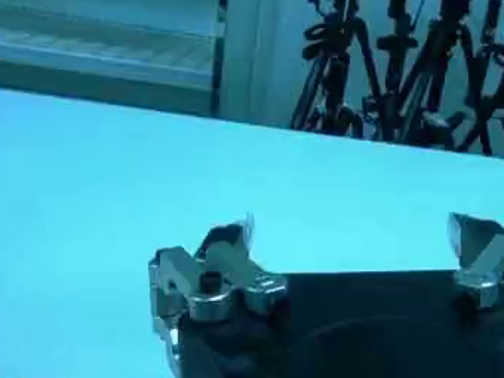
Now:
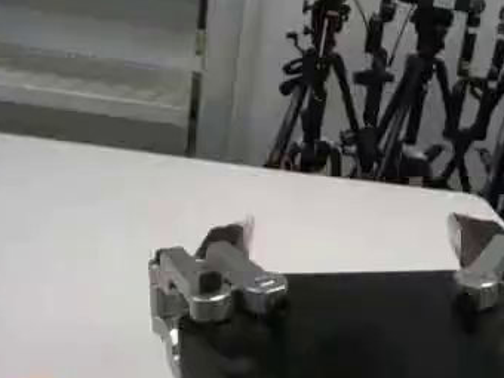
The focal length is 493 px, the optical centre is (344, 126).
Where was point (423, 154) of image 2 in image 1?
[445, 122]
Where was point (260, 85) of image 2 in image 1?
[280, 50]
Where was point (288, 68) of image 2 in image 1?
[309, 34]
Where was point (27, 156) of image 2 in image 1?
[59, 116]
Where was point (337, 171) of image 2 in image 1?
[359, 135]
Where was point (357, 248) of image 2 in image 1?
[390, 209]
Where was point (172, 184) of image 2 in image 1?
[203, 144]
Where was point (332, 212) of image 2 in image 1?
[363, 174]
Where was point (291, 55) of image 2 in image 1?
[312, 20]
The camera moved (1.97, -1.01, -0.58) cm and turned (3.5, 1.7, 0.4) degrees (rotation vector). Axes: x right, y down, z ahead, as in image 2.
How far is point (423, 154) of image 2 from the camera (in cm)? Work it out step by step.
Same point in image 1: (445, 122)
Lens distortion: small
With the camera's turn undone = (445, 122) rotated by (-3.5, -1.7, -0.4) degrees = (430, 151)
Shift in x = 430 − 423 = 7 px, too small to triangulate
Depth by eye ≈ 136.3 cm
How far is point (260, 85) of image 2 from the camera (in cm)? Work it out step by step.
Same point in image 1: (280, 50)
Lens distortion: small
With the camera's turn undone = (280, 50) rotated by (-3.5, -1.7, -0.4) degrees = (265, 81)
Shift in x = 265 − 260 = 5 px, too small to triangulate
Depth by eye ≈ 164.0 cm
